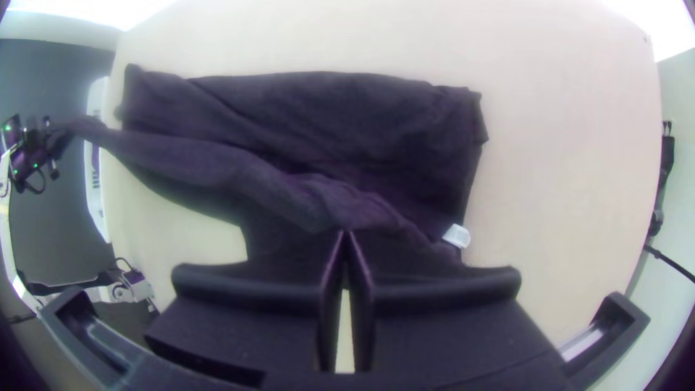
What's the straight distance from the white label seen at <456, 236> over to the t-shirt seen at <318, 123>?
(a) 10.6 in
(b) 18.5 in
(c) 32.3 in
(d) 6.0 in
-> d
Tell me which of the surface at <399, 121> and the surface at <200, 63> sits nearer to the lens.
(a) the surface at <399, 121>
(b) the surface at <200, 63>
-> a
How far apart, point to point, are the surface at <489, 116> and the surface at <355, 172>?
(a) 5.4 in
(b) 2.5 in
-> a
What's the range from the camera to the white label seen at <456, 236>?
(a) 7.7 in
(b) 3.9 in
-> a
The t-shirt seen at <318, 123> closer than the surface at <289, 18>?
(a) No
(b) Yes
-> b
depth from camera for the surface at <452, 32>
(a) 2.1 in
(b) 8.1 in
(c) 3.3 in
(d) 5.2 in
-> b
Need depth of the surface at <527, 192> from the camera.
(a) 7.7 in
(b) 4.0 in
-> a
